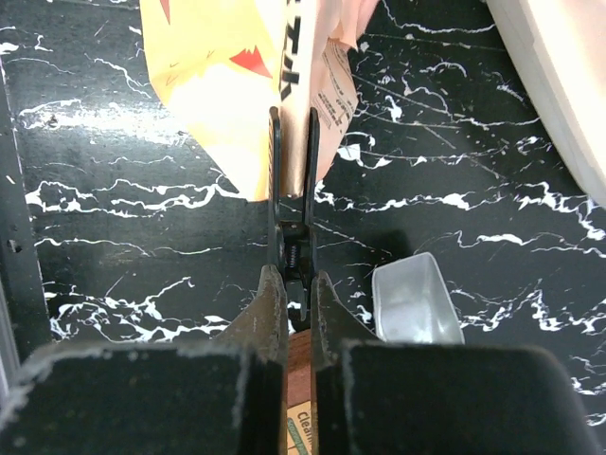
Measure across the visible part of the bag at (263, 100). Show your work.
Real size ≈ 11.1 cm
Opposite edges: (161, 100), (356, 100)
Apparent size = 356 − 161 = 195 px
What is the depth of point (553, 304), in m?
0.39
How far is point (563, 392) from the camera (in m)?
0.03
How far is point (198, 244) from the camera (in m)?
0.32
